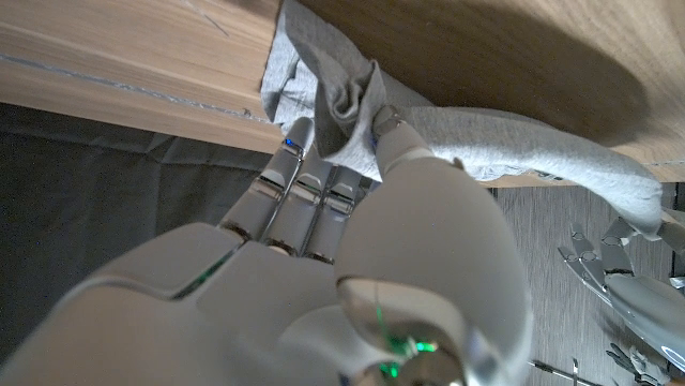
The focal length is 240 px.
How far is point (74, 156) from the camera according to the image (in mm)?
472

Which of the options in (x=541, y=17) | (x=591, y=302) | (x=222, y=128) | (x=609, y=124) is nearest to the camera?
(x=541, y=17)

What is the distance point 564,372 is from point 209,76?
2095 millimetres

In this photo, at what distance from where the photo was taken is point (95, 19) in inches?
7.44

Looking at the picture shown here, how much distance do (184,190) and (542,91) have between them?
642mm

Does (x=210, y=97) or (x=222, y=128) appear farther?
(x=222, y=128)

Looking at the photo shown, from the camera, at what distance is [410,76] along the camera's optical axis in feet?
0.72

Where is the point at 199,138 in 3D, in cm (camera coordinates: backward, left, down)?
(-56.7, 33.2, -13.3)

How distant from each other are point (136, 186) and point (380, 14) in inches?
23.23

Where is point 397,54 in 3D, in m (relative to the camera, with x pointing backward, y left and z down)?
(-0.191, -0.048, -0.108)

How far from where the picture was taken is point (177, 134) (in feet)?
1.79

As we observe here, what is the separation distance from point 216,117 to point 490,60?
0.39 metres

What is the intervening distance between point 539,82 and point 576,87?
3.5 cm

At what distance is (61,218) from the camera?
46.0 cm

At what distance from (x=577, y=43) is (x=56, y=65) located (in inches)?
19.71

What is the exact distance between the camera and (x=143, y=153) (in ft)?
1.72

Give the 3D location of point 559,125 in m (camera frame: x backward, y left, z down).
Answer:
(-0.292, -0.272, -0.083)

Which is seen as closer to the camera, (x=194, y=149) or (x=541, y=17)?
(x=541, y=17)

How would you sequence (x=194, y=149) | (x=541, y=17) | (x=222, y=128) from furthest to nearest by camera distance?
(x=194, y=149) → (x=222, y=128) → (x=541, y=17)

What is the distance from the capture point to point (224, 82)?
0.889ft

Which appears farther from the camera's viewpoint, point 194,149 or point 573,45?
point 194,149

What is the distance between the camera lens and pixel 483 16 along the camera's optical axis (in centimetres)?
14.9

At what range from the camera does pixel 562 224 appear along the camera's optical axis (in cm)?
142.3
